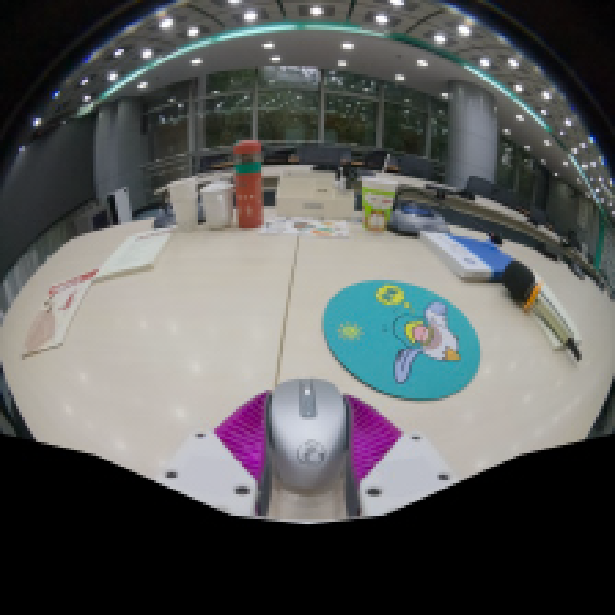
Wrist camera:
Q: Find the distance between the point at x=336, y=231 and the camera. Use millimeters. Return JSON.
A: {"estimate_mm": 551}
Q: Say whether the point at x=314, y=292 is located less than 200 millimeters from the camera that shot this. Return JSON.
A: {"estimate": false}
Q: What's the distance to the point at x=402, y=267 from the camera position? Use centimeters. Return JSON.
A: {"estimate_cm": 42.5}
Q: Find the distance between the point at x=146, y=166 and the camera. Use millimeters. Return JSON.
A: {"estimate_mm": 3586}
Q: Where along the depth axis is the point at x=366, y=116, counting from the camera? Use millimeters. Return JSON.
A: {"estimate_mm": 3719}
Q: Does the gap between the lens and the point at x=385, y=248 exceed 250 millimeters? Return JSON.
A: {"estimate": true}
